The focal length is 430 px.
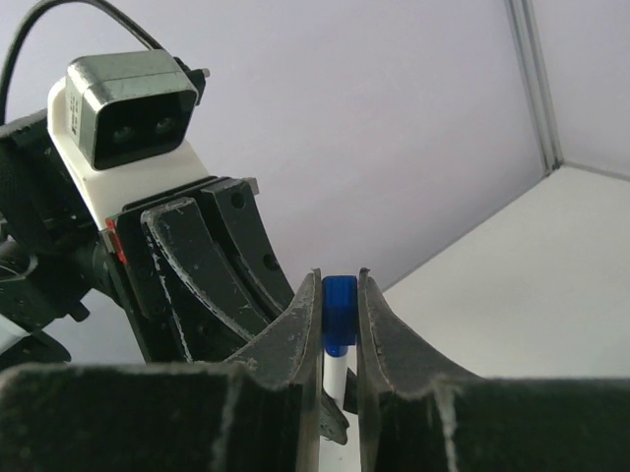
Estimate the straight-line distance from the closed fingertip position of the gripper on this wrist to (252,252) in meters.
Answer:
0.067

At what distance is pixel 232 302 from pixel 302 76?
57.1 cm

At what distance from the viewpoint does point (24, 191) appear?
22.4 centimetres

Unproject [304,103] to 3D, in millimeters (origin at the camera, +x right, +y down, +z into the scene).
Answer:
(-15, -216, 695)

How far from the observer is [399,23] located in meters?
0.702

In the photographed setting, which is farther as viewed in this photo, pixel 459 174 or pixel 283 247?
pixel 459 174

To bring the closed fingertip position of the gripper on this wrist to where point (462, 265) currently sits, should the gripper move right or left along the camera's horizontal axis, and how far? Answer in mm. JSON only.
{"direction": "right", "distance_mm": 233}

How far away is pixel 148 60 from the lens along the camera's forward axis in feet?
0.597

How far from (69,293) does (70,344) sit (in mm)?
530

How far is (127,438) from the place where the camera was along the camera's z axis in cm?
3.2

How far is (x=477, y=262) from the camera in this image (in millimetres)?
670

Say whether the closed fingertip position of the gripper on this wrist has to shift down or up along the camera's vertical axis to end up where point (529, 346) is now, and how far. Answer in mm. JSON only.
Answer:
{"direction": "down", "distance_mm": 122}

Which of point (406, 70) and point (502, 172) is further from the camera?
point (502, 172)

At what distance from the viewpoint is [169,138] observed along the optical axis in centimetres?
19.6

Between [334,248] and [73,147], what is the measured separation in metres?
0.648

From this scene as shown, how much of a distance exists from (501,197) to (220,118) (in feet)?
2.079

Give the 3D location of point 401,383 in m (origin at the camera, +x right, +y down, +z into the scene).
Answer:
(0.013, 0.023, 0.065)

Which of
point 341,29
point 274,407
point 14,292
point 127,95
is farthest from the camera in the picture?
point 341,29

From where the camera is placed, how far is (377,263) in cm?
86.5

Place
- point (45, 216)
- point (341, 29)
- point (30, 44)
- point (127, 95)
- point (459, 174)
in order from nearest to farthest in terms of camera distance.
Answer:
1. point (127, 95)
2. point (45, 216)
3. point (30, 44)
4. point (341, 29)
5. point (459, 174)

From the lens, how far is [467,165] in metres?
0.863

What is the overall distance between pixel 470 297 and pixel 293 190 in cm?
34.1

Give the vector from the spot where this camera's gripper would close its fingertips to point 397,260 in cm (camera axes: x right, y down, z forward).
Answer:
(16.4, 3.4, 73.2)

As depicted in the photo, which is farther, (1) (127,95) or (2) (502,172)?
(2) (502,172)

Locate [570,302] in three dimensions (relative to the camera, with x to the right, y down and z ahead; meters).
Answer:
(0.336, 0.088, 0.532)

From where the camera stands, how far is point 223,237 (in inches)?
7.83

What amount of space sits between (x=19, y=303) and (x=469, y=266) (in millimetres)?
588
